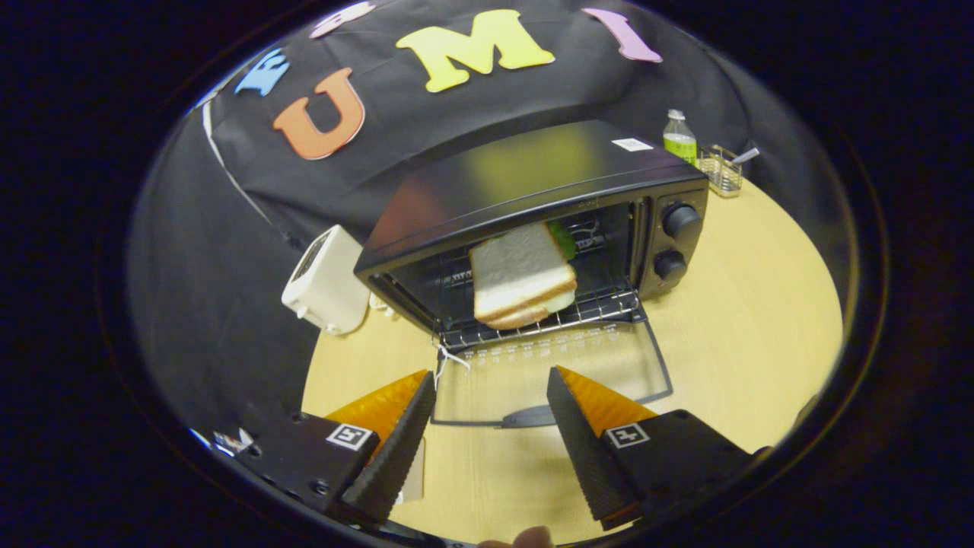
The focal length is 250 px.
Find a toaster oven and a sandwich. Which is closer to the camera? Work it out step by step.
Toaster oven: at (533, 190), depth ~ 19.3 cm
Sandwich: at (523, 278), depth ~ 22.5 cm
Depths: 19.3 < 22.5
Closer: toaster oven
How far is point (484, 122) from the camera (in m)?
0.495
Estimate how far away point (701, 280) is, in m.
0.260
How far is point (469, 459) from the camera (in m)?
0.223
